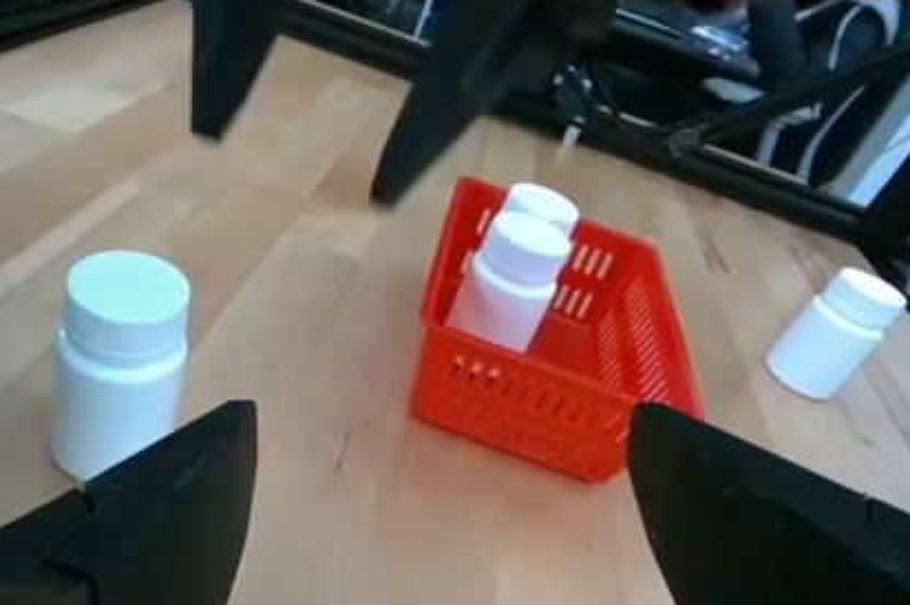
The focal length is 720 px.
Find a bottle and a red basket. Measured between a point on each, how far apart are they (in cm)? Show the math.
Bottle: pixel (122, 334), depth ≈ 21.2 cm
Red basket: pixel (540, 402), depth ≈ 28.6 cm
Offset across the image ≈ 14.6 cm
Depth offset = 28.6 - 21.2 = 7.4 cm
Total distance = √(offset across the image² + depth offset²) = √(14.6² + 7.4²) = 16.4 cm
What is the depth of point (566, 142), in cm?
69.9
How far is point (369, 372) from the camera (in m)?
0.332
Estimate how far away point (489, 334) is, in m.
0.328
